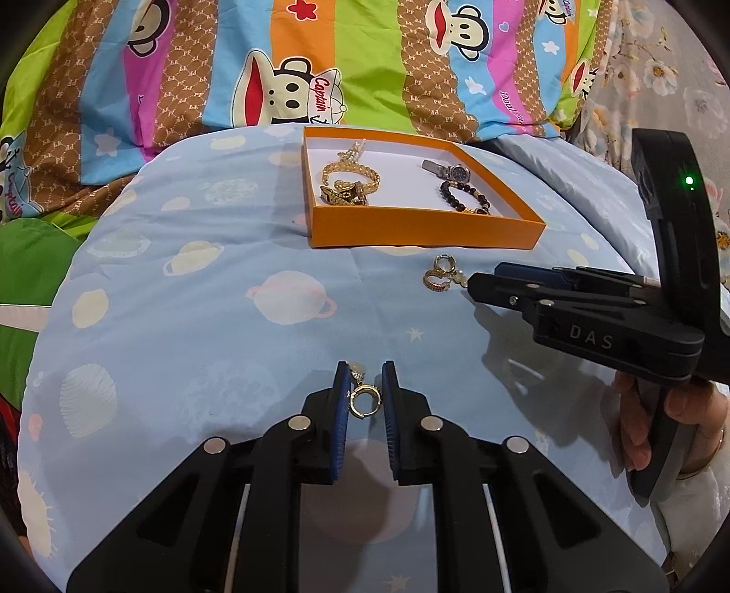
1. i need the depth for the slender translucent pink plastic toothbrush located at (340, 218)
Not in the image.
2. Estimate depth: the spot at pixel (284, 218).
206 mm.
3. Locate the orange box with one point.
(424, 228)
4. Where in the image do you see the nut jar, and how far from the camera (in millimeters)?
Nut jar not visible.
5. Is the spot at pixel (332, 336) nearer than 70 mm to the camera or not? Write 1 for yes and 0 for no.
0
